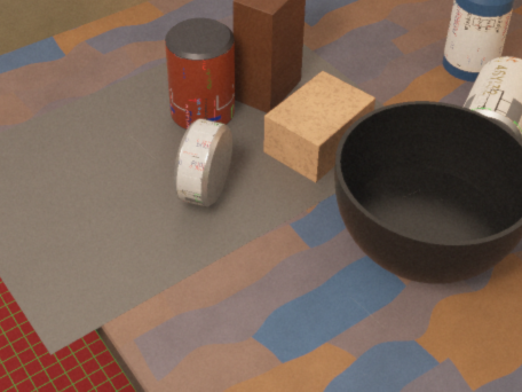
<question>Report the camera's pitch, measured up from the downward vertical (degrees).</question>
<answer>About 43°</answer>
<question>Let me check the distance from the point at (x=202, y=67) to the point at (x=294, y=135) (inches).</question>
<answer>About 4.8 inches</answer>
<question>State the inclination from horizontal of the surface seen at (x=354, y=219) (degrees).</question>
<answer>About 86°</answer>
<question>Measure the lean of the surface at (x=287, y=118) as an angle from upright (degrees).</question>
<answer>About 90°</answer>
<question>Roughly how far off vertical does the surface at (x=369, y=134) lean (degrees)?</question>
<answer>About 5°</answer>
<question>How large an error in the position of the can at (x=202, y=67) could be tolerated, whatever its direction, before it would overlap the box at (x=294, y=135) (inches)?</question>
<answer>About 2.3 inches</answer>
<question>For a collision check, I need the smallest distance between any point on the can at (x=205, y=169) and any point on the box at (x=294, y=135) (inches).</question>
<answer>About 1.7 inches</answer>
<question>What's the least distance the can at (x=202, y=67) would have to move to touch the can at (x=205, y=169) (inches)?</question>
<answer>About 1.7 inches</answer>
